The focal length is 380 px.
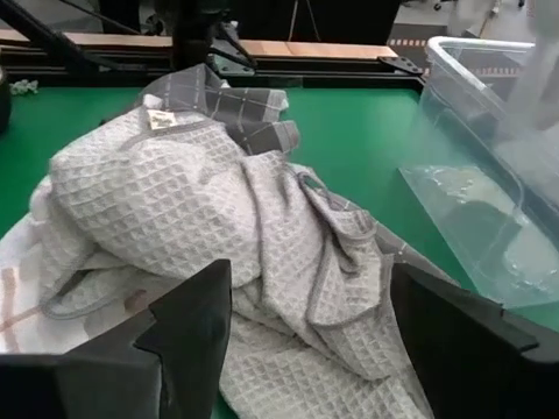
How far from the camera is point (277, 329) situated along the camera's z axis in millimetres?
245

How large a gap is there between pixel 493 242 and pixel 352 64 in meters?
0.429

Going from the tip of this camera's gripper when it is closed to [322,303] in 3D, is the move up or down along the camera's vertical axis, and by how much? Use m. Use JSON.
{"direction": "down", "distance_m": 0.038}

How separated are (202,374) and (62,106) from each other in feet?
1.584

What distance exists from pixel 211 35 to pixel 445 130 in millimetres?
335

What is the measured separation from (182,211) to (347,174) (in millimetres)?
267

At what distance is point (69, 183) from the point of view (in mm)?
210

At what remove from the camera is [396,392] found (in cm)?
22.4

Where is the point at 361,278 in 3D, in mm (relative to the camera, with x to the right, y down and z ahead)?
(51, 43, 234)

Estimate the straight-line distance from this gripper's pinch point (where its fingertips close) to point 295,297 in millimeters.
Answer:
127

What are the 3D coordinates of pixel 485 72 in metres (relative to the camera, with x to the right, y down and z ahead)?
(0.224, -0.149, 0.409)

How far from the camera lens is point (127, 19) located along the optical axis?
775 mm

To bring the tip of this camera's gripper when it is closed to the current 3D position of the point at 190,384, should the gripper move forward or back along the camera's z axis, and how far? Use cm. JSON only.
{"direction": "back", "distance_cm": 4.0}

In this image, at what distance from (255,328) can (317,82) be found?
45.0cm

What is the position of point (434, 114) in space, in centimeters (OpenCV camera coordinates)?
(16.0, -9.8, 38.8)

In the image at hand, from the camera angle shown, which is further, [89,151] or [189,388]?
[89,151]

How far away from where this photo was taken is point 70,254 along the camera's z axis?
218mm

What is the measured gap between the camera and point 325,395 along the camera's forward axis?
234 mm

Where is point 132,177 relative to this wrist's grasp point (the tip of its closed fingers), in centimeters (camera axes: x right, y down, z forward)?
(-9.2, -3.7, 9.8)

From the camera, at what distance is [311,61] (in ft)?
2.067

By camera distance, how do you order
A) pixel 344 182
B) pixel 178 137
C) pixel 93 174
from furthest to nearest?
1. pixel 344 182
2. pixel 178 137
3. pixel 93 174

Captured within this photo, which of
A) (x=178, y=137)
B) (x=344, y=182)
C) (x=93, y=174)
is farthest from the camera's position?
(x=344, y=182)

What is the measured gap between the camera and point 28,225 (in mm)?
263

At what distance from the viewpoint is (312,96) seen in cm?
56.9

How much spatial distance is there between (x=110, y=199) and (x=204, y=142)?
0.128 meters

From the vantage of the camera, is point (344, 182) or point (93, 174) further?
point (344, 182)
